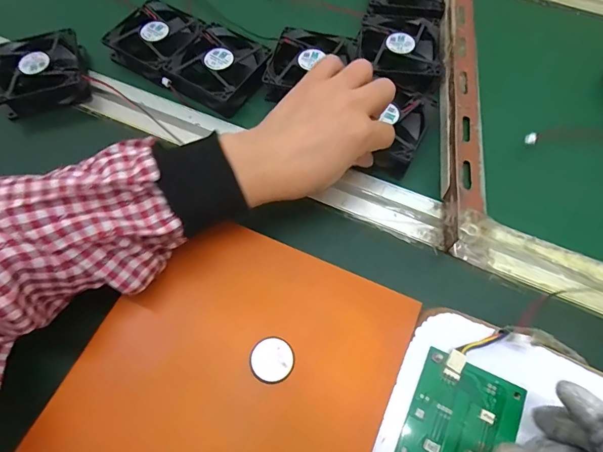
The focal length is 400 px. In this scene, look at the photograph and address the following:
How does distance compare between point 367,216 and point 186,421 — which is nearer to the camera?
point 186,421

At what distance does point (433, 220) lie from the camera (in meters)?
0.338

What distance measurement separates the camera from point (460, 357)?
267 millimetres

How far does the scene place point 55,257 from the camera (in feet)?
0.756

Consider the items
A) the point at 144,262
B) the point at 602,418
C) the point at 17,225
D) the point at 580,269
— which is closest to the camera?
the point at 602,418

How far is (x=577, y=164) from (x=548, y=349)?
12.53 inches

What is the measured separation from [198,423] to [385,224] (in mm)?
207

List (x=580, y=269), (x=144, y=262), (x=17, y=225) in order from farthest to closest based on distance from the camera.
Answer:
(x=580, y=269) → (x=144, y=262) → (x=17, y=225)

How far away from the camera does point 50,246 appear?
0.227 meters

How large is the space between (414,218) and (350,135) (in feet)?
0.329

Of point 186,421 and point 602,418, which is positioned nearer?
point 602,418

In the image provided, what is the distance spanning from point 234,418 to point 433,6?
0.436 m

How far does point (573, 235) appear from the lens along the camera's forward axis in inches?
19.53

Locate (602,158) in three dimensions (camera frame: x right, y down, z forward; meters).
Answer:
(0.361, -0.081, 0.477)

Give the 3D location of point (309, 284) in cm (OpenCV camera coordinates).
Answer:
(0.6, 4.4, 30.3)

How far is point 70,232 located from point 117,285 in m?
0.044

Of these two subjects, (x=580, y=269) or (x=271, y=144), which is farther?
(x=580, y=269)

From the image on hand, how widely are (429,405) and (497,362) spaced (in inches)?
2.20

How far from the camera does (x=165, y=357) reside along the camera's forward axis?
0.921ft

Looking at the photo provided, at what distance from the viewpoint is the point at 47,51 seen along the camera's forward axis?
393 millimetres

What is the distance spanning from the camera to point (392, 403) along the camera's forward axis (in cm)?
26.2

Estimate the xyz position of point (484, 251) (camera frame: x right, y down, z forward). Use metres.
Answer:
(0.148, 0.020, 0.321)

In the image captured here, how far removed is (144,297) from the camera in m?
0.286
